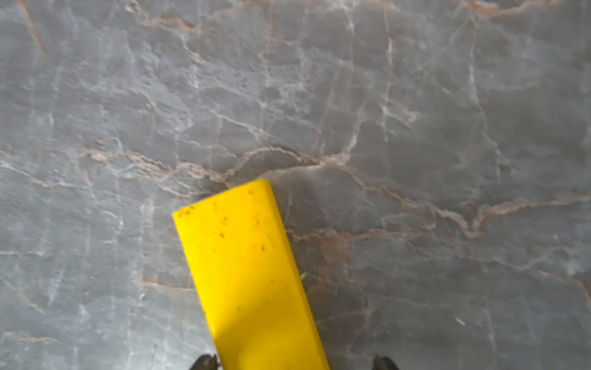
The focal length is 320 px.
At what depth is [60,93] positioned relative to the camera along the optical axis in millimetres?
114

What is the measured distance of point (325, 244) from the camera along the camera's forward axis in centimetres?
10.9

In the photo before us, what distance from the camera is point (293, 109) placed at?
10.9 centimetres

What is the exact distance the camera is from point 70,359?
0.370 ft

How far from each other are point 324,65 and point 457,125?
0.05 m

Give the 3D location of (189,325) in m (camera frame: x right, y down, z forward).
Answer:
(-0.037, 0.046, 0.111)

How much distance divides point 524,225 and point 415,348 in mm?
53

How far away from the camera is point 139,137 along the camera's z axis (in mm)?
112

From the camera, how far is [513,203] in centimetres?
10.5

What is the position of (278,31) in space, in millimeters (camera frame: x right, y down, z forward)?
(-6, -49, 110)

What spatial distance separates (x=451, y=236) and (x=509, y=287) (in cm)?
2.5

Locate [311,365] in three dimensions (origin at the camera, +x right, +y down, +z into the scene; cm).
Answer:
(0.4, 4.7, 8.8)

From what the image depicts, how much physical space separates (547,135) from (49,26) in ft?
0.58

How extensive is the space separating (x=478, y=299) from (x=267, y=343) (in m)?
0.07

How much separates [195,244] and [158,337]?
4.3cm

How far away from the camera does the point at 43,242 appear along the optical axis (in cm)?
11.4

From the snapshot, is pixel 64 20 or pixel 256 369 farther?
pixel 64 20

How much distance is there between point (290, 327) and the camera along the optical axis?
0.09m

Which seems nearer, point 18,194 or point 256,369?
point 256,369

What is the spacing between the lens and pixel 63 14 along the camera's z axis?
0.373 ft
